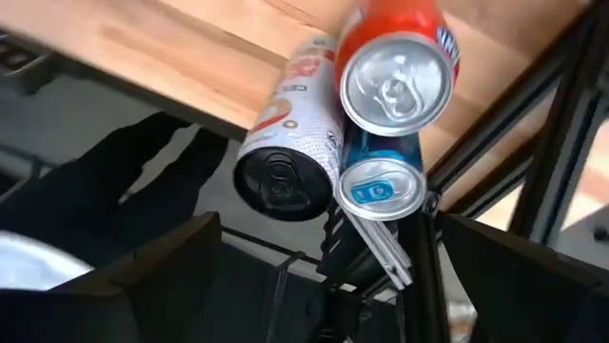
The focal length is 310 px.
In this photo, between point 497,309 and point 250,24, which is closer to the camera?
point 497,309

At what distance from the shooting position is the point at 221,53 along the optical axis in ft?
0.946

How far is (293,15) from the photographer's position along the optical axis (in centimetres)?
25.3

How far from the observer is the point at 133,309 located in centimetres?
6.1

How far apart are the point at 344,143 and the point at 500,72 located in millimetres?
168

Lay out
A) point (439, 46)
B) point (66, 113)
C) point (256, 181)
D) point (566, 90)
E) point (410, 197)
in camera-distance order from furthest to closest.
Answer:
point (66, 113)
point (566, 90)
point (410, 197)
point (256, 181)
point (439, 46)

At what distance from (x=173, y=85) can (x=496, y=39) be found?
301 mm

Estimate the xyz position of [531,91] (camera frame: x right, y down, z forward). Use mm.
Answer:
(181, -65, 250)

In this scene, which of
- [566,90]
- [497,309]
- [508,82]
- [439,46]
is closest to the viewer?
[497,309]

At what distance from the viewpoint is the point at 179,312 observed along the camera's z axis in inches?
3.07

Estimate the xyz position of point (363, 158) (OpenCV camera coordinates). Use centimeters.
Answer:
(3.1, -0.7, 17.7)

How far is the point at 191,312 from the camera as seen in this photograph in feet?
0.277

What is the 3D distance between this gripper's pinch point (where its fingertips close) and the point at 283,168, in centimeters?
6.0

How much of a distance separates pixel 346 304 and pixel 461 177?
0.942 feet

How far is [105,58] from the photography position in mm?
313

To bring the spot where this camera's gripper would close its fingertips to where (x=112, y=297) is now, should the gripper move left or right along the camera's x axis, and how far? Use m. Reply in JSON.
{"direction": "left", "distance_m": 0.046}

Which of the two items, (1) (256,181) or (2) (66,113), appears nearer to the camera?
(1) (256,181)

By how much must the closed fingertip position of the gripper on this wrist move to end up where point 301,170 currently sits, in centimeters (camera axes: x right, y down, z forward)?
(-1.5, -1.9, 5.1)

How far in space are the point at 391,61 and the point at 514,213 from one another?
154 millimetres

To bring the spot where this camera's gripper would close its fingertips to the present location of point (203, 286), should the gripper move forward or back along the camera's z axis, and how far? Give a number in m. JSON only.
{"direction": "back", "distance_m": 0.018}

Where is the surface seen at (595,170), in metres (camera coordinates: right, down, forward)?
(0.286, -0.002, 0.307)

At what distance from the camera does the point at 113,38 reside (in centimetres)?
29.6

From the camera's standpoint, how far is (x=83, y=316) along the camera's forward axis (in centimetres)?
4.9

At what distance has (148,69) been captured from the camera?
0.313 metres

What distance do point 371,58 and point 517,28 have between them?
6.58 inches

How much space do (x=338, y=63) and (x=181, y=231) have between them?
11.8 cm

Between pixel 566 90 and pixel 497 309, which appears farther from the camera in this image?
pixel 566 90
